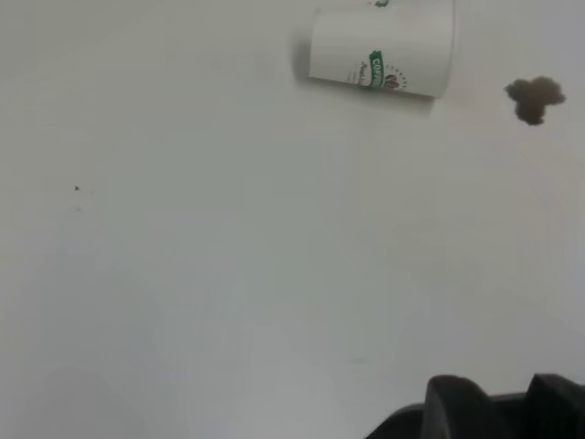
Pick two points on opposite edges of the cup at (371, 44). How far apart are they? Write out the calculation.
Actual span ≈ 12.2 cm
Opposite edges: (310, 41), (453, 50)
Span in the image = sqrt((453 - 310)^2 + (50 - 41)^2) = 143 px
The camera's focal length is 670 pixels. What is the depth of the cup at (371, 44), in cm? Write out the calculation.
Distance = focal length * actual span / span in the image = 670 * 12.2 / 143 = 57.2 cm
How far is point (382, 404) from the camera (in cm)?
49.0
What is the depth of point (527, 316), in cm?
53.3
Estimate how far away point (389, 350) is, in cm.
51.1
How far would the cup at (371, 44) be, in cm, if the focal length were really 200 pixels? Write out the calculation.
Distance = focal length * actual span / span in the image = 200 * 12.2 / 143 = 17.1 cm
